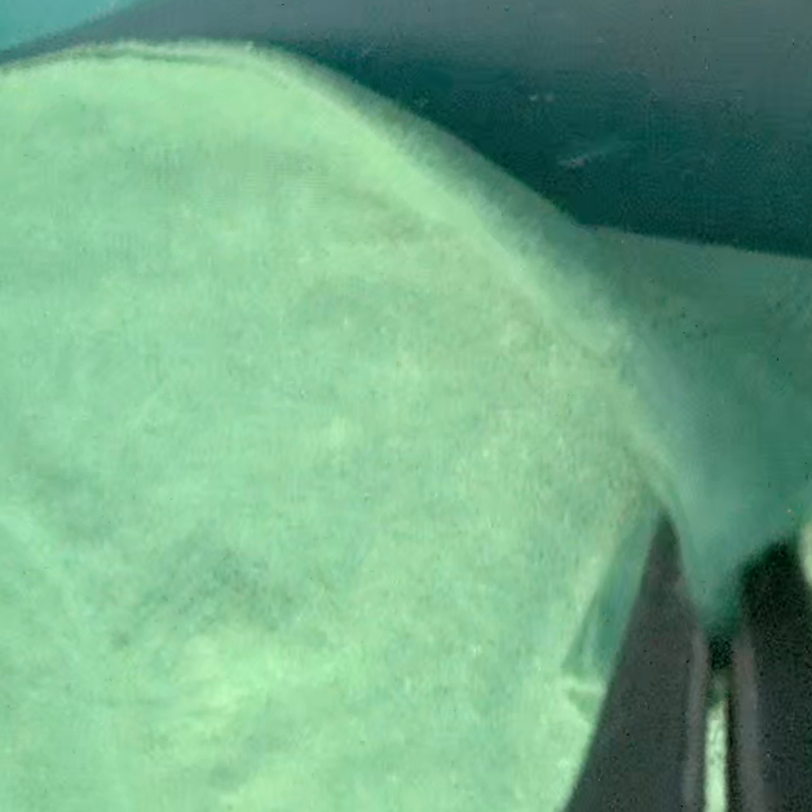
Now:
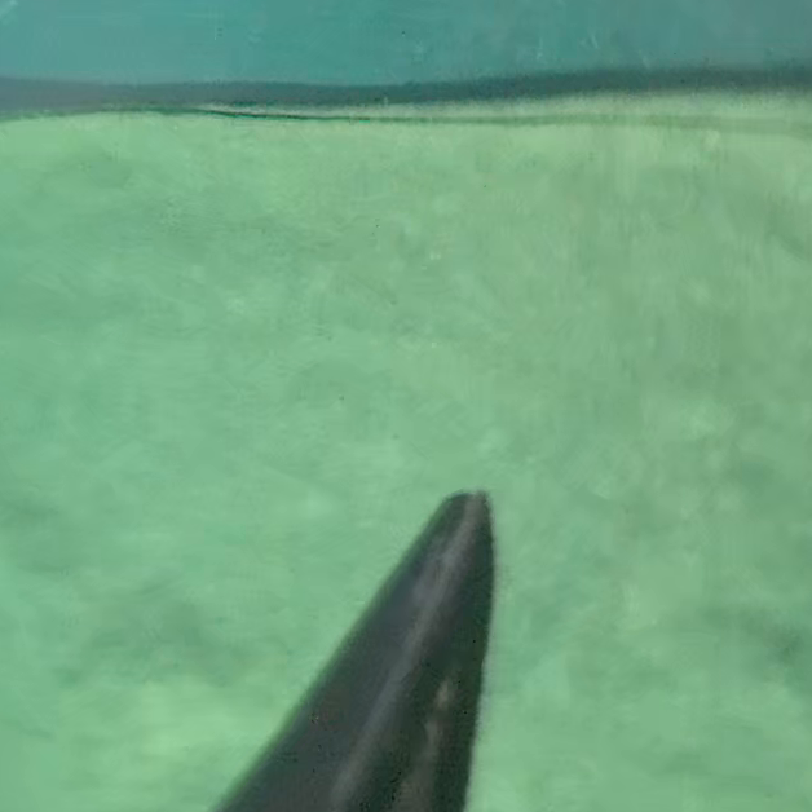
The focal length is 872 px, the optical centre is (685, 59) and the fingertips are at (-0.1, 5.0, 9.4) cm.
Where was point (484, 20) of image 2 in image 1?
out of view
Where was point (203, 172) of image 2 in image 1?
[173, 104]
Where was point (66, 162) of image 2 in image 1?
[43, 117]
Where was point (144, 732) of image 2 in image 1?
[200, 686]
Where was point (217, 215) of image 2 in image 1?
[195, 146]
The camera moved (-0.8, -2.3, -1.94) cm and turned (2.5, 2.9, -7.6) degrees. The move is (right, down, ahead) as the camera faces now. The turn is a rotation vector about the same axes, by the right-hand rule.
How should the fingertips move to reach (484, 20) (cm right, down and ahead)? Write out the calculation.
Same point in image 1: out of view, so can't triangulate
Depth by eye ≈ 18.6 cm
Right of the camera = (x - centre x) * depth / focal length = (484 - 685) * 18.6 / 872 = -4.3 cm
Down from the camera = (y - centre y) * depth / focal length = (20 - 59) * 18.6 / 872 = -0.8 cm
Offset = (right, down, depth) - fingertips = (-4.3, -0.8, 18.6) - (-0.1, 5.0, 9.4) = (-4.2, -5.8, 9.2) cm
Between the fingers? no
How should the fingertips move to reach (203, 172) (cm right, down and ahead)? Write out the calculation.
Same point in image 1: (173, 104)
Lens distortion: small
With the camera's turn undone = (173, 104) rotated by (-2.5, -2.9, 7.6) degrees = (107, 71)
Shift in y = 71 - 172 = -101 px
Pixels from centre = 71 - 59 = 12 px
Depth = (focal length * move down - pixels from centre * move ahead) / shift = (872 * (-2.3) - 12 * (-1.94)) / (-101) = (-2005.6 - (-23.28)) / (-101) = -1982.32 / (-101) = 19.6 cm
Right of the camera ≈ -10.8 cm
Down from the camera ≈ 2.4 cm
Offset = (right, down, depth) - fingertips = (-10.8, 2.4, 19.6) - (-0.1, 5.0, 9.4) = (-10.7, -2.6, 10.2) cm
Between the fingers? no
